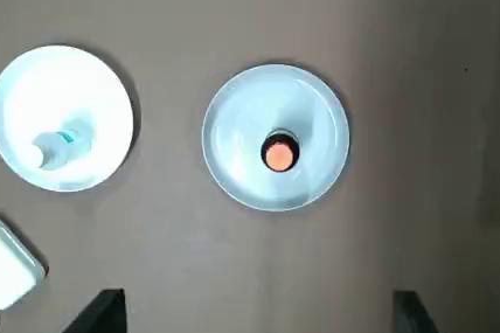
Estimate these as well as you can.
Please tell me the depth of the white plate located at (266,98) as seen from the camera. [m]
0.574
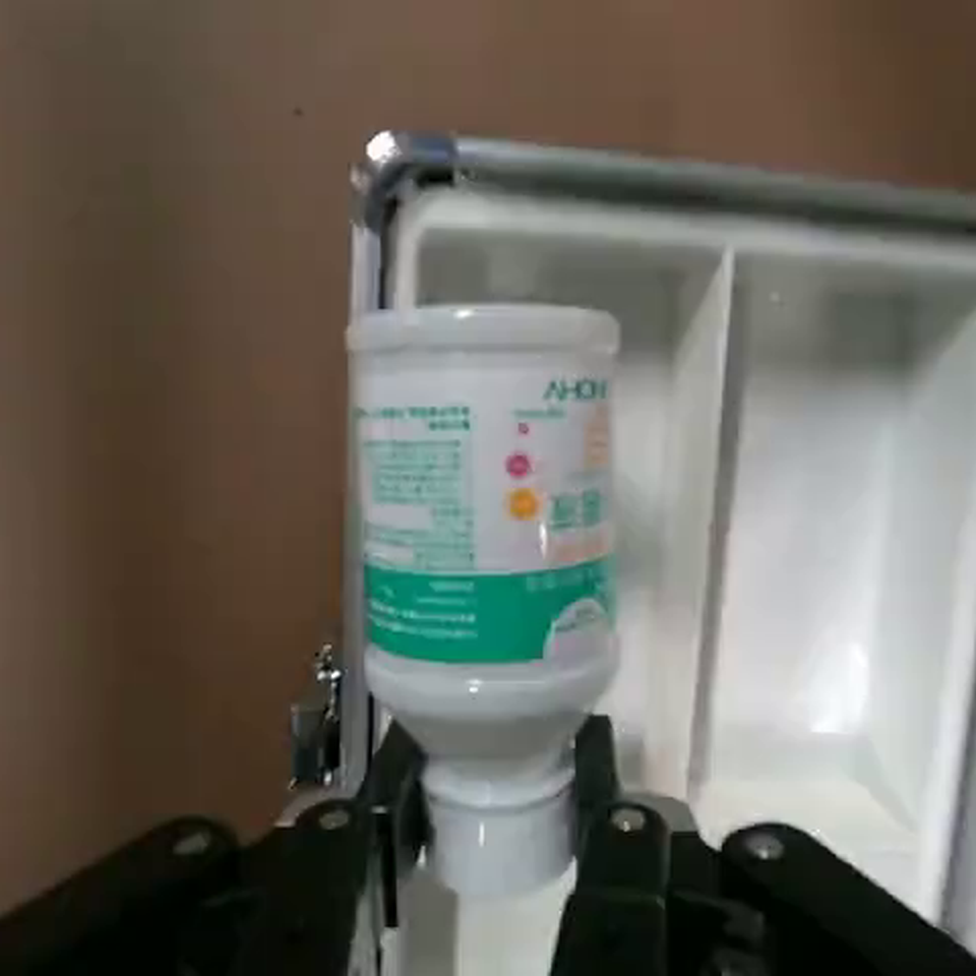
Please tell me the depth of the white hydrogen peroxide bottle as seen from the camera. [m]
0.118
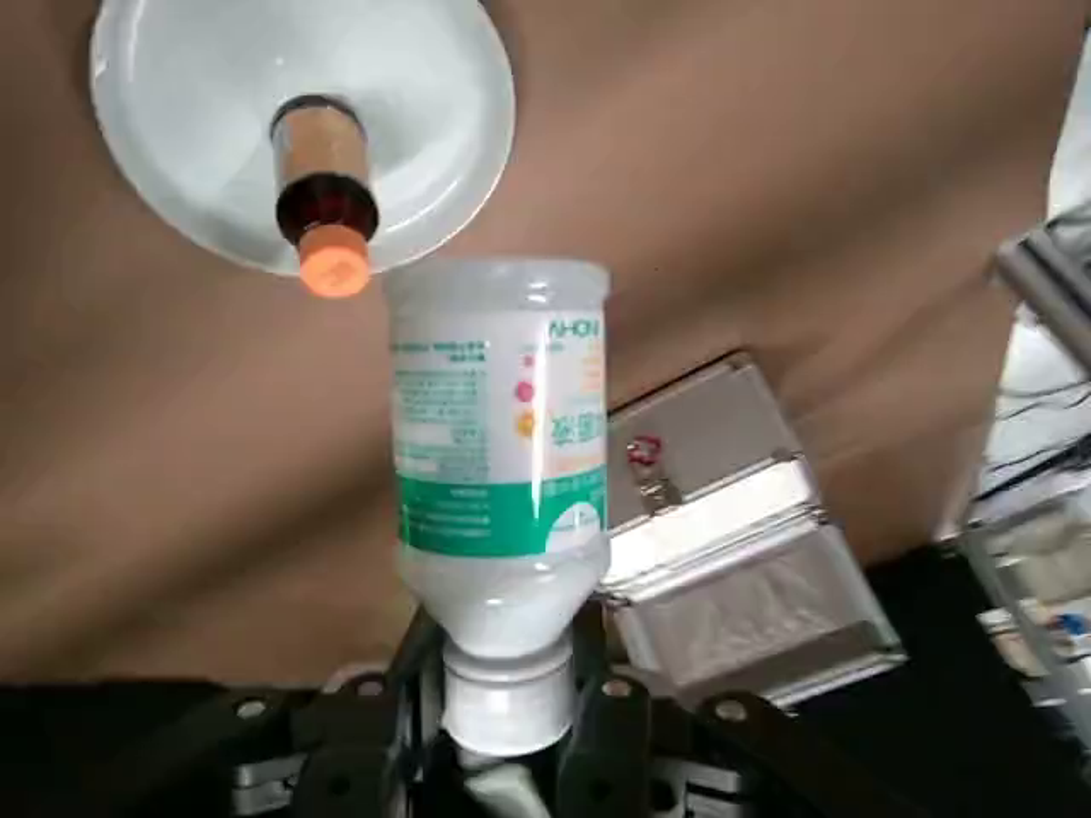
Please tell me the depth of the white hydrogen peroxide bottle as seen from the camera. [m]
0.117
